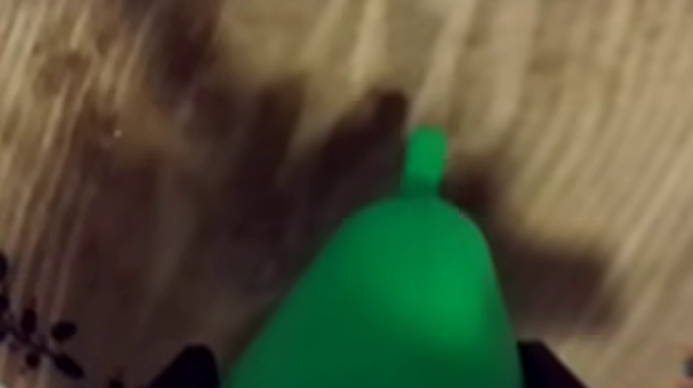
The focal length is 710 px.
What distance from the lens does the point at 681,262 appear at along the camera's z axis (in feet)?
0.516

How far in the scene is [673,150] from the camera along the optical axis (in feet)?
0.498

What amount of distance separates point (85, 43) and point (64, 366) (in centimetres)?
8.0

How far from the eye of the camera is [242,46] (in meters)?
0.149

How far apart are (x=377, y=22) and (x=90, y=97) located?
0.215 ft

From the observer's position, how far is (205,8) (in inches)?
5.76

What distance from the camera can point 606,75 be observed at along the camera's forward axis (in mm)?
148

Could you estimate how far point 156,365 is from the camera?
0.168 metres

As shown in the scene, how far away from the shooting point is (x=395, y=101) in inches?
5.96

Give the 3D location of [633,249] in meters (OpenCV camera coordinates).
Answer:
(0.067, 0.013, 0.158)

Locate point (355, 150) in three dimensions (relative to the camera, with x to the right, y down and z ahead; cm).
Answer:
(0.2, -0.9, 15.5)

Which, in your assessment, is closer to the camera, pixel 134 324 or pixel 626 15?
pixel 626 15

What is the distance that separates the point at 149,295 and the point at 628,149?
11.6 centimetres

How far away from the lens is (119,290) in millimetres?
163

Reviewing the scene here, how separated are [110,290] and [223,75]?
5.8cm

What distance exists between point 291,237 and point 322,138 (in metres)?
0.024

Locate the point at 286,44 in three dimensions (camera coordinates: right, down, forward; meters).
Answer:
(-0.013, -0.032, 0.148)

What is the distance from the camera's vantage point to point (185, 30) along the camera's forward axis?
0.148 m
